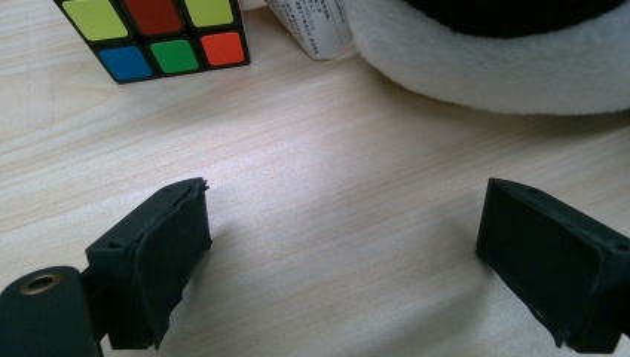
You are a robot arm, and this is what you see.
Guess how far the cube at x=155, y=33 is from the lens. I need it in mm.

115 mm.

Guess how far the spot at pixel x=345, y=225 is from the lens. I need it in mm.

104 mm.

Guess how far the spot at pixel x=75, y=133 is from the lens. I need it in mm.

122 mm.

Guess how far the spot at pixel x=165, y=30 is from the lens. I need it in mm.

114 mm.

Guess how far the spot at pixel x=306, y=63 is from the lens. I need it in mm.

137 mm.

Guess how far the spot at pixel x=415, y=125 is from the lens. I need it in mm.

122 mm.

